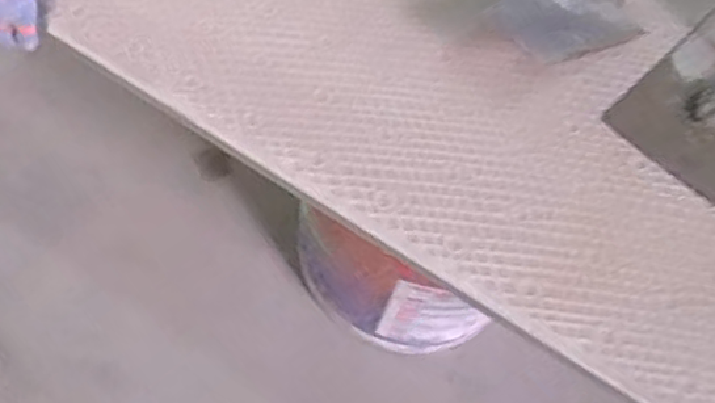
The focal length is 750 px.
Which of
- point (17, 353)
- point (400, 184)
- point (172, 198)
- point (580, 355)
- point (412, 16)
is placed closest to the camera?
point (580, 355)

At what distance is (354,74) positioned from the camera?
0.576 m

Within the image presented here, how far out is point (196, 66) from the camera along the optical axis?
55.9 cm

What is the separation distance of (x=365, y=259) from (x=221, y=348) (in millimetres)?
248

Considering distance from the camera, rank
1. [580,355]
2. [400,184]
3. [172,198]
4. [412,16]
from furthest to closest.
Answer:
[172,198]
[412,16]
[400,184]
[580,355]

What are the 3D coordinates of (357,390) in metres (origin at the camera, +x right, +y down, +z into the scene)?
(0.000, 0.201, 0.823)

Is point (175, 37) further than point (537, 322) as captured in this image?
Yes

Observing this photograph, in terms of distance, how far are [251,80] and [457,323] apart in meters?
0.347

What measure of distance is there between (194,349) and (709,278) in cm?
54.0

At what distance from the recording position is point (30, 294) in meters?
0.844

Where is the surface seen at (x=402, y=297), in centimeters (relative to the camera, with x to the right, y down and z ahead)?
(4.1, 8.8, 71.1)

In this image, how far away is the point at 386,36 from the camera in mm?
602

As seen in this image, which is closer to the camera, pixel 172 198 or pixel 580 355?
pixel 580 355

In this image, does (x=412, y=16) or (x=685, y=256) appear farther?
(x=412, y=16)

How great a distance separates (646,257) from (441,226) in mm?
140

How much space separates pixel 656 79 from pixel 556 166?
4.90 inches

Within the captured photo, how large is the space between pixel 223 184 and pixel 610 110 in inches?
19.83

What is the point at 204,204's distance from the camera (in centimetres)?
92.3

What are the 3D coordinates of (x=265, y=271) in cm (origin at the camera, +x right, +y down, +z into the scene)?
(-10.8, 8.0, 88.5)

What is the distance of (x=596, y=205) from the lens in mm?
538

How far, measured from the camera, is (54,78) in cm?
98.7

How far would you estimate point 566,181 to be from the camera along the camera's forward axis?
54.6cm

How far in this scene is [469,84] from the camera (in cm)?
57.9
